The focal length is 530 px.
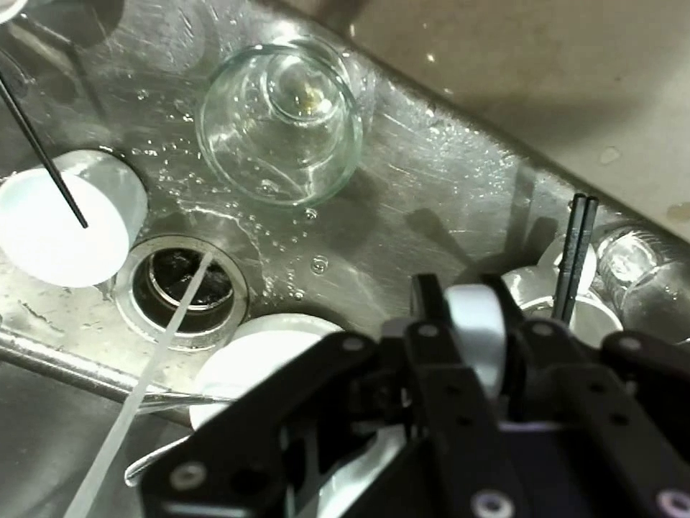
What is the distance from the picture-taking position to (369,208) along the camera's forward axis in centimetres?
42.7

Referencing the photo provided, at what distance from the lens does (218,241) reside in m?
0.45

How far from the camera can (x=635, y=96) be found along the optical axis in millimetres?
200

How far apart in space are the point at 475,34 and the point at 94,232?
0.29 meters

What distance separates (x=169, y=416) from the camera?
0.50m

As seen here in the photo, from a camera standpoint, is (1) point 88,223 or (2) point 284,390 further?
(1) point 88,223

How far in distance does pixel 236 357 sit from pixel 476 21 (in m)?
0.32

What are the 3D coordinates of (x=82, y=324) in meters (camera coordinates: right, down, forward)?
(-0.235, 0.059, 0.483)

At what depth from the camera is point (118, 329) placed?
0.49m

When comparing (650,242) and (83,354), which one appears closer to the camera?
(650,242)

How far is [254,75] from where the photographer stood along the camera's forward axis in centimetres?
28.5

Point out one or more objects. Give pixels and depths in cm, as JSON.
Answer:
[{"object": "handle", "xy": [476, 330], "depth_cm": 13.7}, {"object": "drain", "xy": [173, 272], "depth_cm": 47.0}]

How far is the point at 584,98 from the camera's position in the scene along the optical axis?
200mm

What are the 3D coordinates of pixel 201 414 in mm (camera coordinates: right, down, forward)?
(-119, 130, 445)

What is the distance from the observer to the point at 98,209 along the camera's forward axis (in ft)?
1.17

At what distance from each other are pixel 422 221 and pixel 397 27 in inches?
9.91

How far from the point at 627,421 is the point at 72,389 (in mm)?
510

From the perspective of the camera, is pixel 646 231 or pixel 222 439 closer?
pixel 222 439
